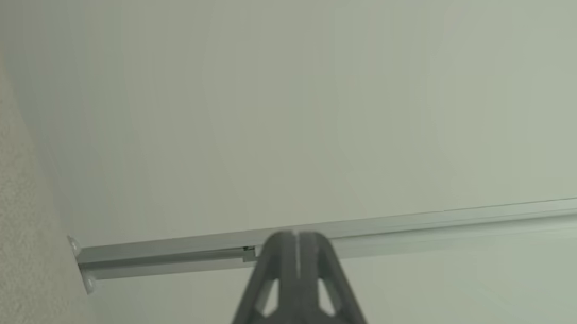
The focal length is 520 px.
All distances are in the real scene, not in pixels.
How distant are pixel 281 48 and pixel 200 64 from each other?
0.09 m

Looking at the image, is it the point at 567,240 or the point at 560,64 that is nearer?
the point at 560,64

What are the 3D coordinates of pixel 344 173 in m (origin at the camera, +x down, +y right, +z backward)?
(0.015, 0.072, -0.670)

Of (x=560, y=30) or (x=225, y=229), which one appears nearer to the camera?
(x=560, y=30)

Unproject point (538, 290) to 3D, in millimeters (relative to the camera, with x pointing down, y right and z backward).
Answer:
(185, 361, -725)

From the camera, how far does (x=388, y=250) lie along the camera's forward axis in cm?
69.8

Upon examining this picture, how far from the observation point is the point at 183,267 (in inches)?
28.07

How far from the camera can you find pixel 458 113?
645 mm

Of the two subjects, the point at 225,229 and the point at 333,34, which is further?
the point at 225,229

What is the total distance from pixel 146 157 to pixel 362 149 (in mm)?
267

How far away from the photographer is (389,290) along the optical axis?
0.71 metres

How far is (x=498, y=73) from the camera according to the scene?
24.68 inches

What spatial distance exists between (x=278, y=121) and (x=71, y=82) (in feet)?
0.78

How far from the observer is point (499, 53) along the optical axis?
61.7cm

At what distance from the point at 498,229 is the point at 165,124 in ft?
1.51

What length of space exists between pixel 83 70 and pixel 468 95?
0.45 m

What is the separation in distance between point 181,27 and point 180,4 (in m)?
0.02

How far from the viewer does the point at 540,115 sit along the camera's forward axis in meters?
0.65

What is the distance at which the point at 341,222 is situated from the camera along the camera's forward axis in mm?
692

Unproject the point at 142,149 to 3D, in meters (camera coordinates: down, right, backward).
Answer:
(-0.015, -0.175, -0.640)

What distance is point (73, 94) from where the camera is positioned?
0.61 metres
